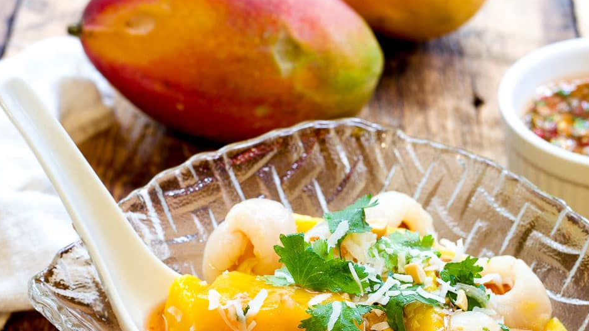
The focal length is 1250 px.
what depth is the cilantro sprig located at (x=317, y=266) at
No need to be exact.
387 mm
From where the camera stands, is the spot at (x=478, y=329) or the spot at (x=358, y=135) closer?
the spot at (x=478, y=329)
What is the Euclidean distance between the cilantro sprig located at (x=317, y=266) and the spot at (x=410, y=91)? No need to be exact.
247 mm
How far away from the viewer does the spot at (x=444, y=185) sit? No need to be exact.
481 mm
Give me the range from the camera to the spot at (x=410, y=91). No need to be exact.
617 mm
